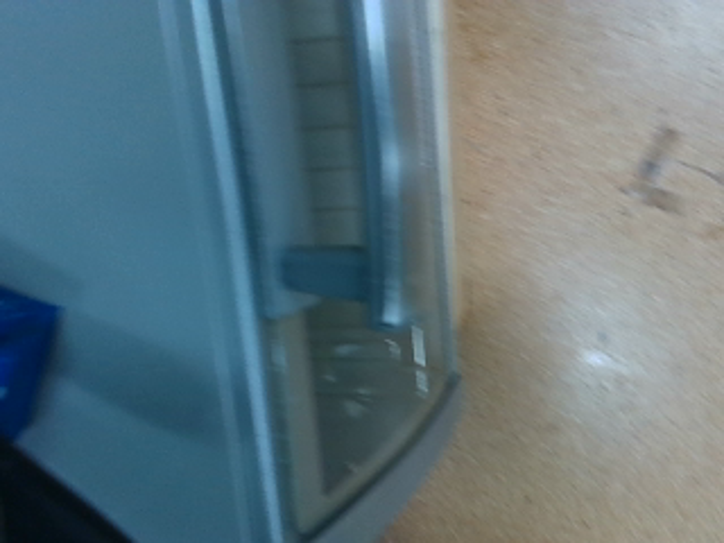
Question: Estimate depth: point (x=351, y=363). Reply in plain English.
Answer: Point (x=351, y=363) lies at roughly 33.4cm from the camera.

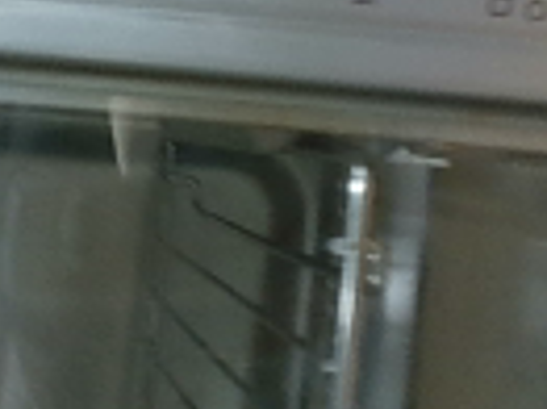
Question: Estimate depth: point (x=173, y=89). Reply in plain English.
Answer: Point (x=173, y=89) lies at roughly 20.9cm from the camera.

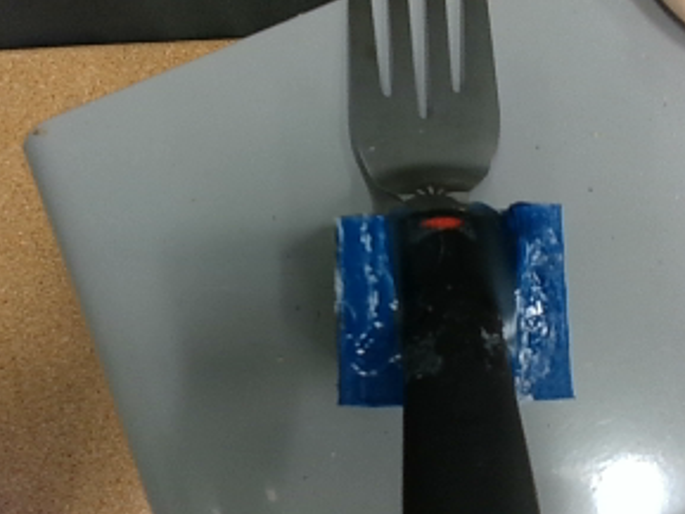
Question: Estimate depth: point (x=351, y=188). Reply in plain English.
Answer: Point (x=351, y=188) lies at roughly 20.6cm from the camera.

